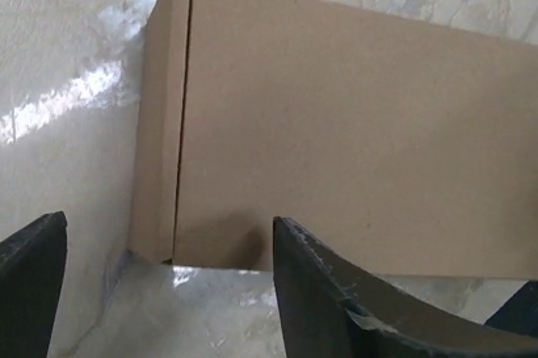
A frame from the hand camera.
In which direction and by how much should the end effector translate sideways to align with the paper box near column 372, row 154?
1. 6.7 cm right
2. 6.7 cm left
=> 1
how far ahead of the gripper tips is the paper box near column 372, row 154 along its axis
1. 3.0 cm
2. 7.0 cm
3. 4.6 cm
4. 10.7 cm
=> 1
